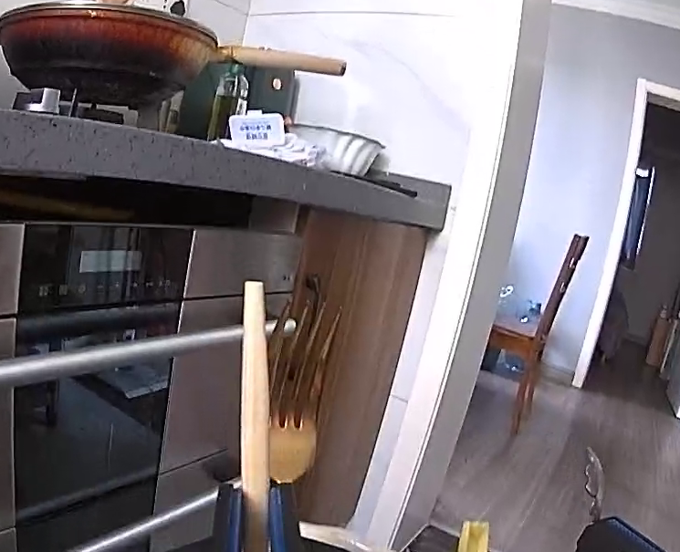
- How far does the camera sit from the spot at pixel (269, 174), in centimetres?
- about 58.8 cm
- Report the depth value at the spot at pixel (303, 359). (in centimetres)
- about 79.5 cm
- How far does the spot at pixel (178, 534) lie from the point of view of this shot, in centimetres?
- about 64.1 cm
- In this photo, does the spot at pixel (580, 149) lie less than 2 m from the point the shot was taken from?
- no
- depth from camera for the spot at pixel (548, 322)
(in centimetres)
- about 223.2 cm
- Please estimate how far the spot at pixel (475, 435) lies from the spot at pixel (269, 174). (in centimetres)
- about 180.4 cm
